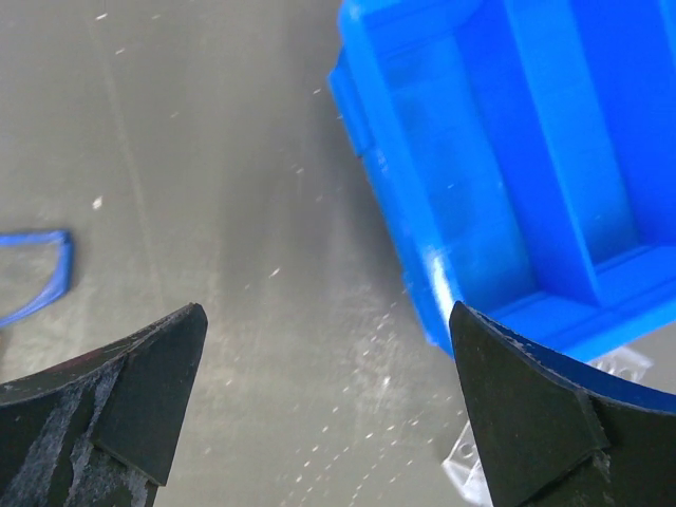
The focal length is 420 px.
tool tip to the blue bin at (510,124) along axis - 13 centimeters
sideways offset of the blue bin from fingertips - right: 11 centimeters
